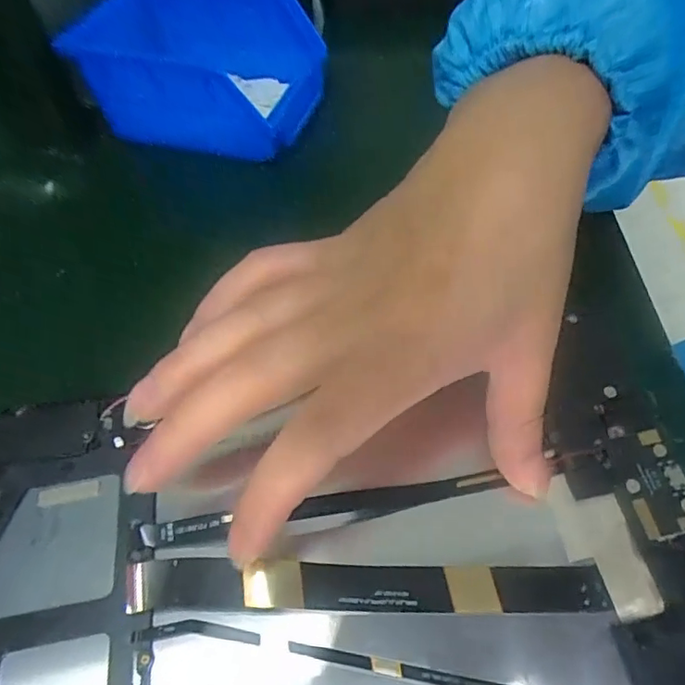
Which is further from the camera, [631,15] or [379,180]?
[379,180]

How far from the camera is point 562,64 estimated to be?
18.0 cm

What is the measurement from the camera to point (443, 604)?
16.8 centimetres

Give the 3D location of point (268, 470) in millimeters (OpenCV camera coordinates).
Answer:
(-20, 35, 148)

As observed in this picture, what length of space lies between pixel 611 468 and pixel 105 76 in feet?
1.189

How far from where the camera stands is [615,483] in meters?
0.182

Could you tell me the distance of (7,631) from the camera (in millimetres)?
170

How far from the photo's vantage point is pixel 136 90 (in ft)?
1.149

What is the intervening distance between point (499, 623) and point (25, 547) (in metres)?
0.158

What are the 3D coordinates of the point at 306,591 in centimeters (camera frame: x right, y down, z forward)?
(-1.1, 7.8, 16.8)

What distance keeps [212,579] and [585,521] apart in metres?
0.125

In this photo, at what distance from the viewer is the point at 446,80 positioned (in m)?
0.212

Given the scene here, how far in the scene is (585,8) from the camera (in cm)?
18.2

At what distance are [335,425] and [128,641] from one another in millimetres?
96

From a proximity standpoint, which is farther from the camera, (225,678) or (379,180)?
(379,180)

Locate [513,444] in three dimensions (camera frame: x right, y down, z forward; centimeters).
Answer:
(5.8, 3.5, 17.9)

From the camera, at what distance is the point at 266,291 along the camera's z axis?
0.179 meters

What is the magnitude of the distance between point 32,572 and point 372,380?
130 millimetres

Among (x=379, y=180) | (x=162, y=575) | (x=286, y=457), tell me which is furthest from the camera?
(x=379, y=180)

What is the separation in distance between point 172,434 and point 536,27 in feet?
0.599

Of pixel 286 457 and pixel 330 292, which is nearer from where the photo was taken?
pixel 286 457

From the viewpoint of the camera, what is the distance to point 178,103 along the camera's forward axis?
34.7 cm

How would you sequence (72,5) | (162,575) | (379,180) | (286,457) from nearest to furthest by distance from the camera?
1. (286,457)
2. (162,575)
3. (72,5)
4. (379,180)
